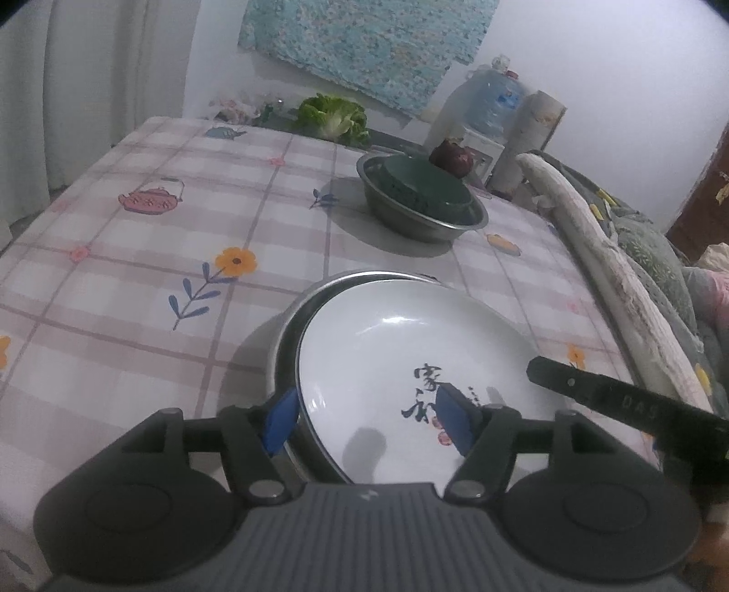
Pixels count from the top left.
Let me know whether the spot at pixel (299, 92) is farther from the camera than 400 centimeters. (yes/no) No
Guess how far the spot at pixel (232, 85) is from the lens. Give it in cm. It's 166.3 centimeters away.
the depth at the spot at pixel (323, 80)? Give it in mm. Estimated at 1706 millimeters.
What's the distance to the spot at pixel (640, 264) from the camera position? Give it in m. Estimated at 0.507 meters.
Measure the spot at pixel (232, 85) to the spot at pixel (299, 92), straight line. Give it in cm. They're about 43.4 centimeters apart.
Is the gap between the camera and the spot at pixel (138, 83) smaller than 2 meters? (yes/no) Yes
